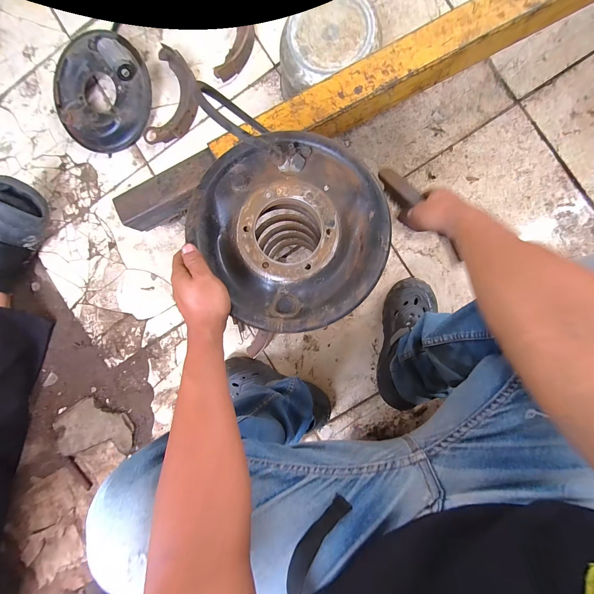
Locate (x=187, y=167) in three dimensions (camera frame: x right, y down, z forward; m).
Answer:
(-0.213, -0.252, 0.536)

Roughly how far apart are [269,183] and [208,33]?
581 mm

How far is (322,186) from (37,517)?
111.1cm

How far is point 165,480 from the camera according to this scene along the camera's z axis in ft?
0.78

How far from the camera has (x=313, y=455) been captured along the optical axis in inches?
13.86

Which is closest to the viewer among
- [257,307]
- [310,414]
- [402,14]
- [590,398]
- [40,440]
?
[590,398]

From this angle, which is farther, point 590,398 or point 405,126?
point 405,126

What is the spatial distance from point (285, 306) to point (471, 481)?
0.28 m

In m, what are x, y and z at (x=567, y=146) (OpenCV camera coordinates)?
(0.597, -0.333, 0.608)

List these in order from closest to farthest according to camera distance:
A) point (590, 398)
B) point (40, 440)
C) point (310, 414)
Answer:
point (590, 398)
point (310, 414)
point (40, 440)

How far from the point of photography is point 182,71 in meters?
0.67

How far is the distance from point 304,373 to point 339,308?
37.2 cm

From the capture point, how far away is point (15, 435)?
74.3 cm

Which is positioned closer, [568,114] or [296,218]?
[296,218]

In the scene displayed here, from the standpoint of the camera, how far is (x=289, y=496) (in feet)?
0.99

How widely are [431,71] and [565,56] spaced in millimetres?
378

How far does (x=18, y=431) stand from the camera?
74.9 centimetres

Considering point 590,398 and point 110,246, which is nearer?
point 590,398

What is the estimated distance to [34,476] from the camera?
76.1 cm

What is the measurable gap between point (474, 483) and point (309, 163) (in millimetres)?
427

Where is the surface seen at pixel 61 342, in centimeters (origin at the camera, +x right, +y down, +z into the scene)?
(-64.5, 12.5, 75.5)

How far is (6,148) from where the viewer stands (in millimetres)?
742

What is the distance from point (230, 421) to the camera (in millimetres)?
289
